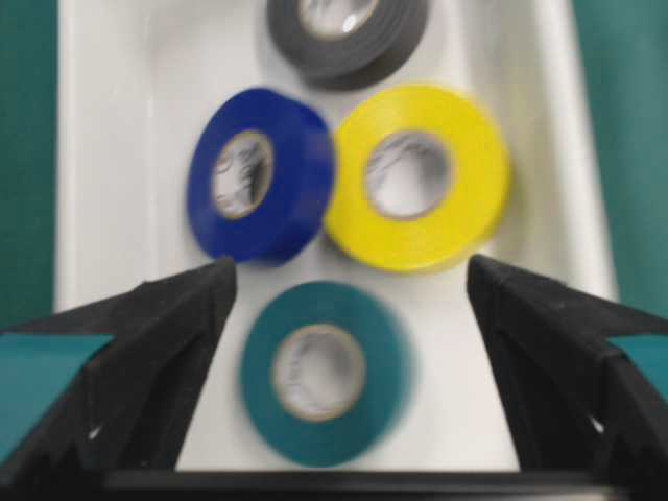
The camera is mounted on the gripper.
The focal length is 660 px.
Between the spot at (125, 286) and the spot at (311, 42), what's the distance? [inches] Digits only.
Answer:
5.4
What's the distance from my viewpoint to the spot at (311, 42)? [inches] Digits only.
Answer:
10.7
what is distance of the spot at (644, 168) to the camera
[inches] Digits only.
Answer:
9.4
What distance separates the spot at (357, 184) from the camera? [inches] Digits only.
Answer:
10.1
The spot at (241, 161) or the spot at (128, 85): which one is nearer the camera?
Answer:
spot at (241, 161)
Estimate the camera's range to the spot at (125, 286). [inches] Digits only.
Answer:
11.9
